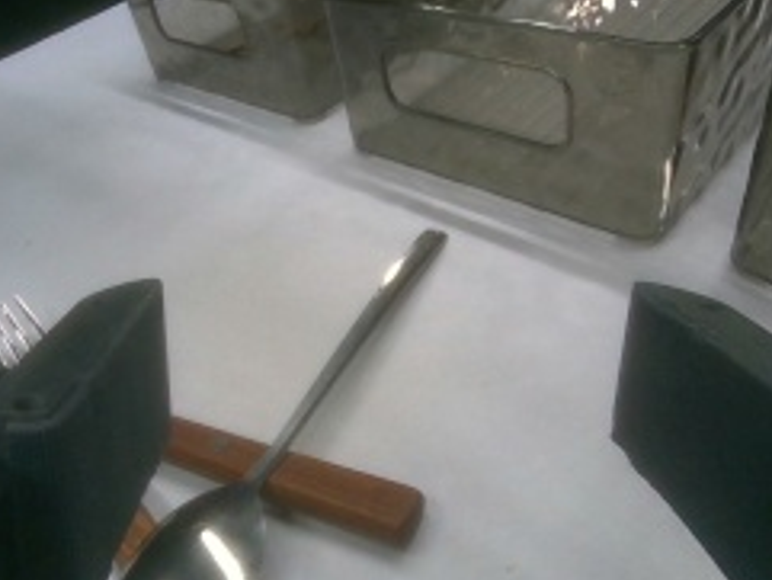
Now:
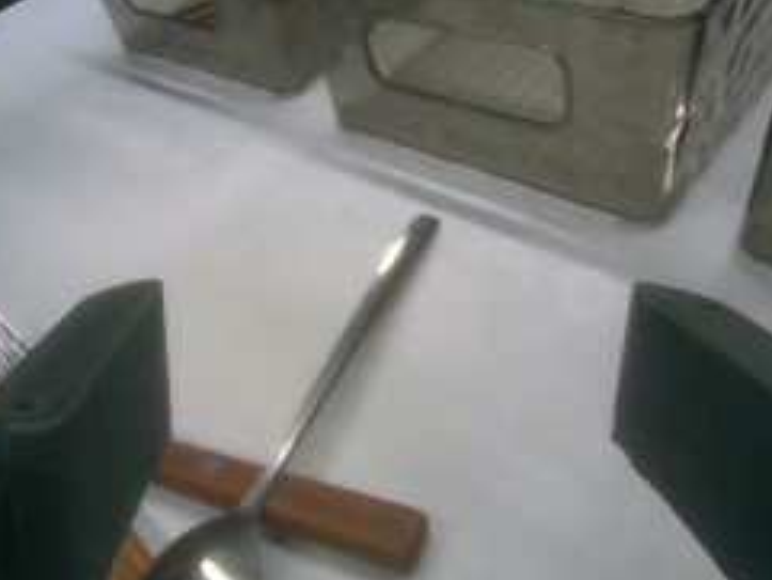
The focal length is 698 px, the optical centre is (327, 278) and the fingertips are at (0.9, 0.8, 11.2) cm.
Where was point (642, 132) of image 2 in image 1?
[640, 155]
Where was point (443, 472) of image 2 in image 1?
[440, 457]
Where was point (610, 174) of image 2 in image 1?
[610, 196]
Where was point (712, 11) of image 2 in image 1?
[704, 38]
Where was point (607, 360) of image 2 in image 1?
[604, 364]
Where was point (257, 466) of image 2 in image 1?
[263, 444]
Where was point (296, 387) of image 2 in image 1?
[302, 379]
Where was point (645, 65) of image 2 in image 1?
[642, 89]
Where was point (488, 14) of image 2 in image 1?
[498, 41]
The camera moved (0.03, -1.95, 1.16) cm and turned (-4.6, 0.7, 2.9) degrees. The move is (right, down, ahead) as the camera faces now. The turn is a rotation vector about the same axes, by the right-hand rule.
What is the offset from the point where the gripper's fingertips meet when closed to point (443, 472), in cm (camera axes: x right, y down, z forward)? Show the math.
Same point in image 1: (440, 457)
Lens distortion: small
Corrected for the turn = (440, 457) rotated by (4.6, -0.7, -2.9) degrees = (437, 393)
Disparity in y = 393 − 472 = -79 px
Pixels from centre = 393 − 278 = 115 px
Depth = (focal length × move down − pixels from centre × move ahead) ÷ disparity = (698 × (-1.95) − 115 × 1.16) ÷ (-79) = (-1361.1 − 133.4) ÷ (-79) = -1494.5 ÷ (-79) = 18.9 cm
Right of the camera = (x − centre x) × depth ÷ focal length = (443 − 327) × 18.9 ÷ 698 = 3.1 cm
Down from the camera = (y − centre y) × depth ÷ focal length = (472 − 278) × 18.9 ÷ 698 = 5.3 cm
Offset = (right, down, depth) − fingertips = (3.1, 5.3, 18.9) − (0.9, 0.8, 11.2) = (2.2, 4.5, 7.7) cm
Is that point where the fingertips would close? no
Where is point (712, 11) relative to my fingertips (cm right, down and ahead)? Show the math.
Same point in image 1: (704, 38)
Lens distortion: small
Corrected for the turn = (704, 38) rotated by (4.6, -0.7, -2.9) degrees = (691, -44)
Disparity in y = -44 − 11 = -55 px
Pixels from centre = -44 − 278 = -322 px
Depth = (focal length × move down − pixels from centre × move ahead) ÷ disparity = (698 × (-1.95) − (-322) × 1.16) ÷ (-55) = (-1361.1 − (-373.52)) ÷ (-55) = -987.58 ÷ (-55) = 18.0 cm
Right of the camera = (x − centre x) × depth ÷ focal length = (712 − 327) × 18.0 ÷ 698 = 9.9 cm
Down from the camera = (y − centre y) × depth ÷ focal length = (11 − 278) × 18.0 ÷ 698 = -6.9 cm
Offset = (right, down, depth) − fingertips = (9.9, -6.9, 18.0) − (0.9, 0.8, 11.2) = (9.0, -7.7, 6.8) cm
Is that point where the fingertips would close? no
